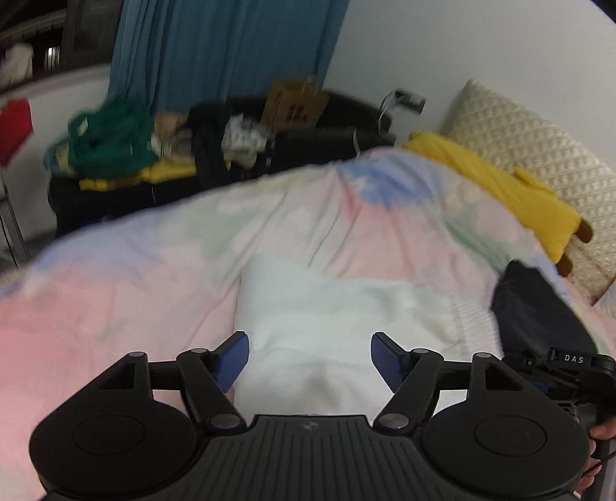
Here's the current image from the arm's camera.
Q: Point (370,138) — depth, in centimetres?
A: Approx. 128.4 centimetres
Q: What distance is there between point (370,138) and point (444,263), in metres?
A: Approx. 0.968 metres
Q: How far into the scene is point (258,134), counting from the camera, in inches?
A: Approx. 55.4 inches
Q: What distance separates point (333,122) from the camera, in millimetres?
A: Approx. 1472 millimetres
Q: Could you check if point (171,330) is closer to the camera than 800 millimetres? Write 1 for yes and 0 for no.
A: 1
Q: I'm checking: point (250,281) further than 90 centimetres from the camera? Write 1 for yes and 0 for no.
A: 0
